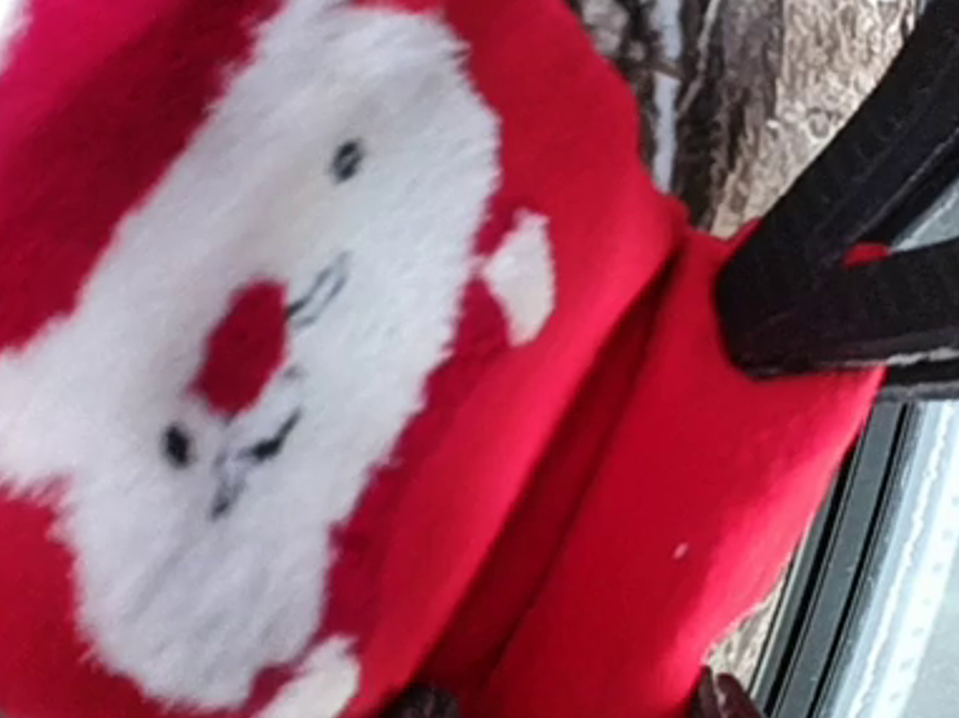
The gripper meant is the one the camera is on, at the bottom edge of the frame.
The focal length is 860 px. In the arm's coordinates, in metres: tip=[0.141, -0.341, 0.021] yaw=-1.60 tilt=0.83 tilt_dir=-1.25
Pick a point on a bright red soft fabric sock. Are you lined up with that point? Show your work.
Bright red soft fabric sock: at (249, 370)
Spot straight below the gripper: (567, 709)
Error right in the picture ≈ -0.027 m
Error up in the picture ≈ 0.045 m
Picture right, in the arm's axes = (cos(yaw), sin(yaw)) = (cos(-1.60), sin(-1.60)) = (-0.029, -1.000)
Picture up, in the arm's axes = (-sin(yaw), cos(yaw)) = (1.000, -0.029)
Move = error right · picture right + error up · picture up = -0.027 · (-0.029, -1.000) + 0.045 · (1.000, -0.029) = (0.046, 0.026) m
Goal = tip + move = (0.141, -0.341) + (0.046, 0.026) = (0.187, -0.315) m
Length of the move = √(0.046² + 0.026²) = 0.053 m
Lined up (within 0.02 m)? 0.053 ≥ 0.02, so no
